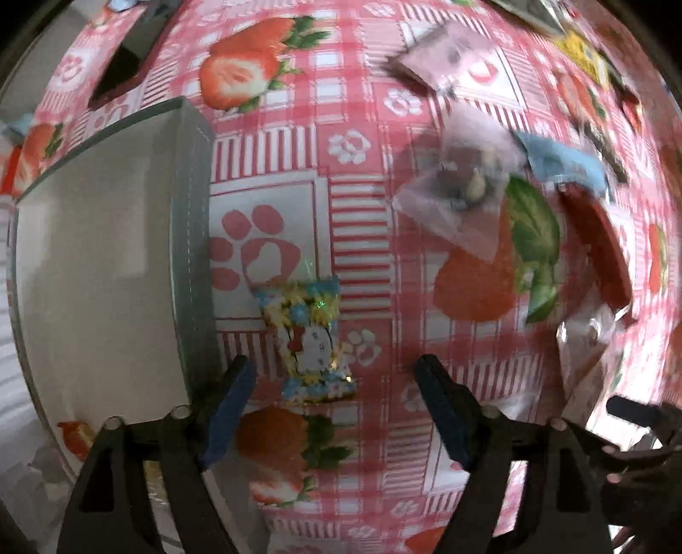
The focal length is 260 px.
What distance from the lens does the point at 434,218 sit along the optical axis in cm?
12.3

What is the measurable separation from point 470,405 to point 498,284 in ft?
0.257

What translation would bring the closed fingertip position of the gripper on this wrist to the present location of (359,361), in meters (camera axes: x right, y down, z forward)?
(0.012, 0.002, 0.002)

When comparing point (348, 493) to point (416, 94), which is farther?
point (348, 493)

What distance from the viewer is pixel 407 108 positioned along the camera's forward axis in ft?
0.385

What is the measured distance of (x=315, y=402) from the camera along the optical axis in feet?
0.444

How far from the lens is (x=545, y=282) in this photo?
124 mm

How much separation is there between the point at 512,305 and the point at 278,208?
0.459 feet

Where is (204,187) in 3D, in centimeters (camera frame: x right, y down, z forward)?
(-6.8, -5.4, 11.7)

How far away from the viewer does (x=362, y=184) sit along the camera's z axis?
12.3cm

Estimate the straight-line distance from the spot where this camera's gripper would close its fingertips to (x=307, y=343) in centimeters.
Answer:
1.6

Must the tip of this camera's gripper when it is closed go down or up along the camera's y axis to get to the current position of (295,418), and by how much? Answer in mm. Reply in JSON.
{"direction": "down", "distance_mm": 39}

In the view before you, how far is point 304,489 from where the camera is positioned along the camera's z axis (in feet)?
0.470

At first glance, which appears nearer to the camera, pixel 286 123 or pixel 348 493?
pixel 286 123

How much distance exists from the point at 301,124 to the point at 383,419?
17.1 cm

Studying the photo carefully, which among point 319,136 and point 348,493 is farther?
point 348,493

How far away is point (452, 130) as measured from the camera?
0.385 ft

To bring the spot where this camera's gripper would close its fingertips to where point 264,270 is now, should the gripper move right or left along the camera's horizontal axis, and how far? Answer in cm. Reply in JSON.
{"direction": "left", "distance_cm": 3.6}

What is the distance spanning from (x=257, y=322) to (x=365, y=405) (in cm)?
7.4

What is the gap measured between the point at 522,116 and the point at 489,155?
5.4cm

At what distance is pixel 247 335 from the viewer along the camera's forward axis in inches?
5.22

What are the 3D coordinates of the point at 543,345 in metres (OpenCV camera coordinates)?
(0.134, 0.036, 0.127)

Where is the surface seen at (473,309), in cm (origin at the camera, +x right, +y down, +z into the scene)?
(7.4, 1.0, 12.7)

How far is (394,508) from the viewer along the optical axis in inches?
5.63

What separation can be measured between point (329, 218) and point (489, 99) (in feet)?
0.443
